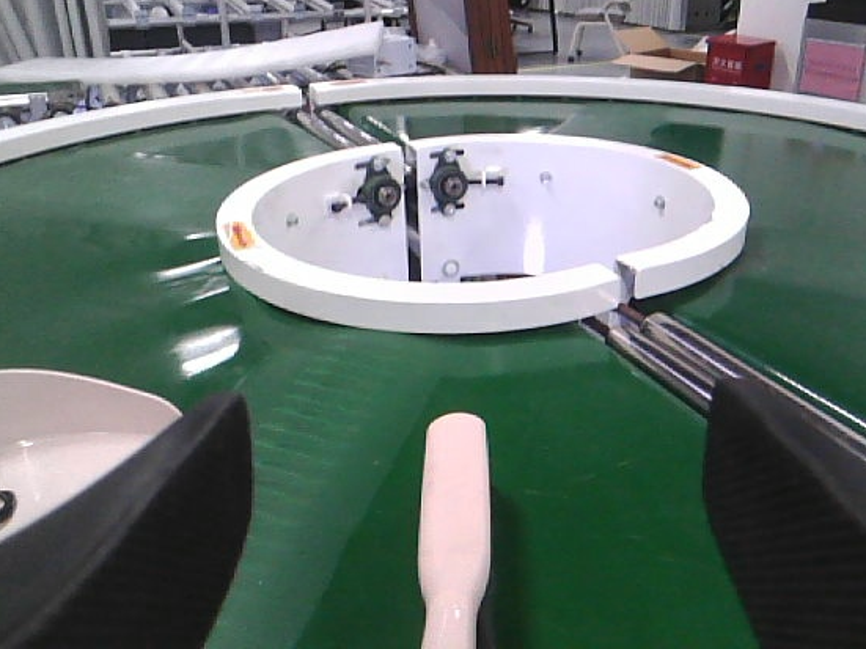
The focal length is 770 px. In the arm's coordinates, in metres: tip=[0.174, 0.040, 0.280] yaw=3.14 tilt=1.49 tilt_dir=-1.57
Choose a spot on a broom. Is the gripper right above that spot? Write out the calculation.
Broom: at (453, 509)
Spot straight below the gripper: below the image
Gap right in the image ≈ -0.006 m
Gap up in the image ≈ 0.222 m
Image right, in the arm's axes = (cos(yaw), sin(yaw)) = (cos(3.14), sin(3.14)) = (-1.000, 0.002)
Image up, in the arm's axes = (-sin(yaw), cos(yaw)) = (-0.002, -1.000)
Move = gap right × image right + gap up × image up = -0.006 × (-1.000, 0.002) + 0.222 × (-0.002, -1.000) = (0.006, -0.222) m
Goal = tip + move = (0.174, 0.040) + (0.006, -0.222) = (0.180, -0.182) m
Distance to move = √(0.006² + (-0.222)²) = 0.222 m
Lined up (within 0.02 m)? 0.222 ≥ 0.02, so no
